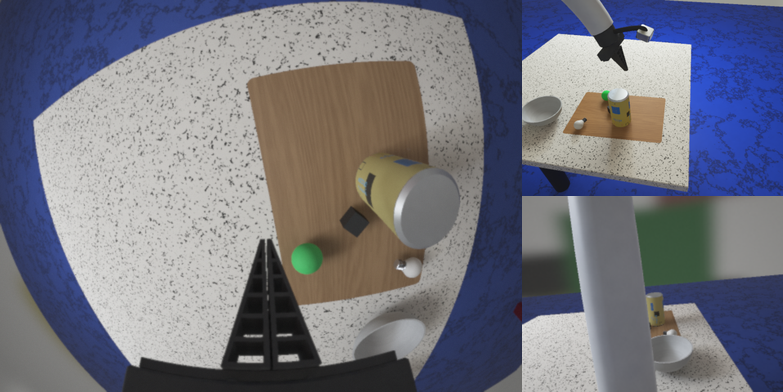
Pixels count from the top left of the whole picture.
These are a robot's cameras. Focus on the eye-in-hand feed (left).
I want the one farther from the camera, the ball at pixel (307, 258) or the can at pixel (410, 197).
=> Farther: the ball
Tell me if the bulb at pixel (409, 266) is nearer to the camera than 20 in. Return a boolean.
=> true
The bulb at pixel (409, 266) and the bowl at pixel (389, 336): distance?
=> About 6.9 in apart.
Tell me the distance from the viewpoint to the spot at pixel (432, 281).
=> It's about 10.9 in away.
